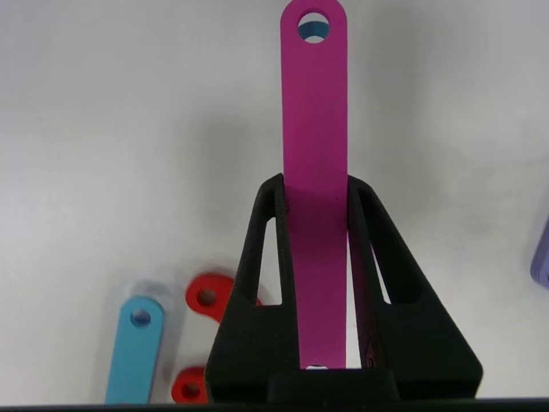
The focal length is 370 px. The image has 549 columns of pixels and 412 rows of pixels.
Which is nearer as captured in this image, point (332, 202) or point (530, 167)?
point (332, 202)

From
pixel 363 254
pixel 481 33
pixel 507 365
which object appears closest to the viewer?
pixel 363 254

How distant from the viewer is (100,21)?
16.2 centimetres

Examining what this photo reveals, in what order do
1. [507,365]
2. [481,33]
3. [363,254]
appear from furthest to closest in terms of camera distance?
[507,365] → [481,33] → [363,254]

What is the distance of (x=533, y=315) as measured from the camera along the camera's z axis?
0.594 feet

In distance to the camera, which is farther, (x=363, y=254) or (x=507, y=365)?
(x=507, y=365)

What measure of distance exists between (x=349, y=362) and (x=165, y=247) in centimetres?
10.8

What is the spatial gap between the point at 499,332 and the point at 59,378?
22.7 cm

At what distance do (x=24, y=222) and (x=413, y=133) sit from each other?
0.19 m

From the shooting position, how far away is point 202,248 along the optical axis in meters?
0.18

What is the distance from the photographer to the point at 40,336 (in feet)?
0.62

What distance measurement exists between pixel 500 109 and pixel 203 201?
0.472 feet

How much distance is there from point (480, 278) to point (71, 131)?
206 mm

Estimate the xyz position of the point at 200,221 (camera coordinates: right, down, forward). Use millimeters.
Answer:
(-35, 7, 176)

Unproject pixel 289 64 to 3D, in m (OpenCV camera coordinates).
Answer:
(0.004, -0.041, 0.107)

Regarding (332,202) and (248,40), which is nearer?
(332,202)

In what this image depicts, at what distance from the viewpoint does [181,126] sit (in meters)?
0.17

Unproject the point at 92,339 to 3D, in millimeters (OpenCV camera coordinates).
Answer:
(-91, 67, 188)

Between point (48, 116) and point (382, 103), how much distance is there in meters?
0.15

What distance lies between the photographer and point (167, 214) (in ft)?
0.58

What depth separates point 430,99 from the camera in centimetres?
16.4

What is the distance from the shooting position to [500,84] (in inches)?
6.38

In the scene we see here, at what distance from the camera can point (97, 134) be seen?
0.559ft
